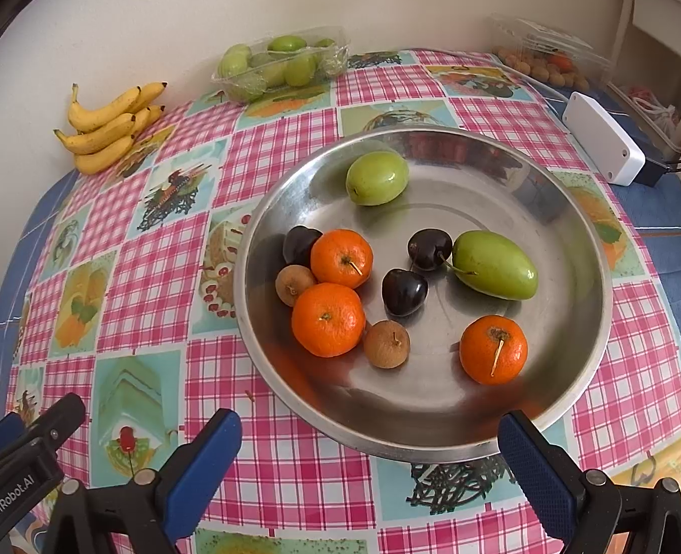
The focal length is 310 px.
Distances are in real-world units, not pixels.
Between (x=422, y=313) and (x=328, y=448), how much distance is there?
9.7 cm

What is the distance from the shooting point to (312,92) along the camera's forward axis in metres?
0.34

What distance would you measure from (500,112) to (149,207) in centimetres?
39.9

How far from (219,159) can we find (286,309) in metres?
0.21

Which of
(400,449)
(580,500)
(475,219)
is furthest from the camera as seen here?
(475,219)

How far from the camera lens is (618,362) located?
0.14m

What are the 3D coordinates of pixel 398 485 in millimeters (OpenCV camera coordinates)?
(29, 108, 133)

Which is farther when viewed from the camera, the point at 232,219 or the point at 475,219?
the point at 232,219

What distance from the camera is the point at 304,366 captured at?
166mm

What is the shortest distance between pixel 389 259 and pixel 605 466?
0.20 meters

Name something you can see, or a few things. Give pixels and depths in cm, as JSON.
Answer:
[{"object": "white box", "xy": [603, 139], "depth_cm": 20.3}, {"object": "round metal plate", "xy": [454, 418], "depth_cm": 14.0}]

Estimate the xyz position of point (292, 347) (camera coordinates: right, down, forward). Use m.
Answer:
(-0.028, 0.040, 0.172)

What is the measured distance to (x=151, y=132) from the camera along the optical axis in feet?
1.38

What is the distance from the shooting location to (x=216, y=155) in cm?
31.1

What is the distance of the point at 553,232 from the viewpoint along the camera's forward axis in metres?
0.18

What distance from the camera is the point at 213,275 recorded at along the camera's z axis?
227 millimetres

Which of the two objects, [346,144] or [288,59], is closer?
[346,144]

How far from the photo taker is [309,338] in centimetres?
15.6
